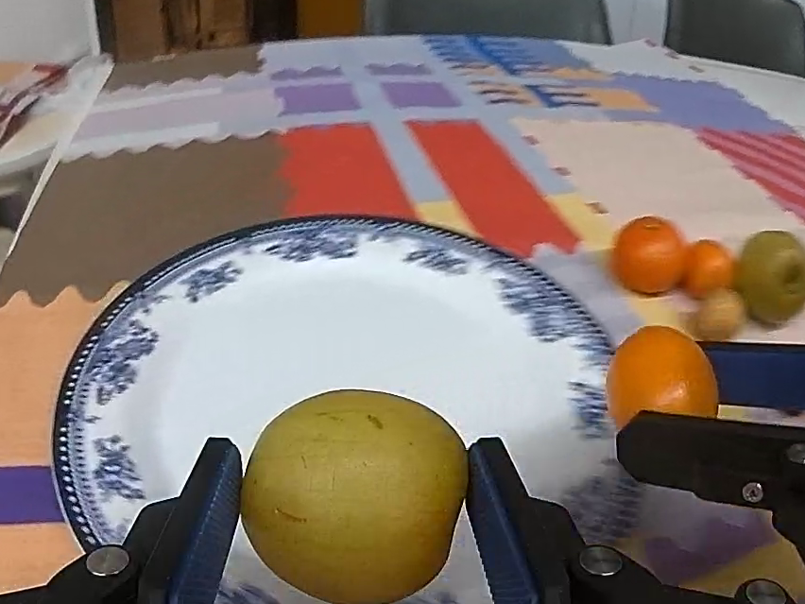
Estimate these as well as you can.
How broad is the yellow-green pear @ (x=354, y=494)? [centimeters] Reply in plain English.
For the yellow-green pear @ (x=354, y=494), the width is 4.3 centimeters.
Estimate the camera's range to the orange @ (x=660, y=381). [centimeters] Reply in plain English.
Along the camera's viewing axis, the orange @ (x=660, y=381) is 13.1 centimeters out.
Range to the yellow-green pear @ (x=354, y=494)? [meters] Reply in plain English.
The distance from the camera to the yellow-green pear @ (x=354, y=494) is 0.102 meters.
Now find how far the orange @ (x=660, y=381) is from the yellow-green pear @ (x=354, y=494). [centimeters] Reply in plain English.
The actual distance between the yellow-green pear @ (x=354, y=494) and the orange @ (x=660, y=381) is close to 8.4 centimeters.
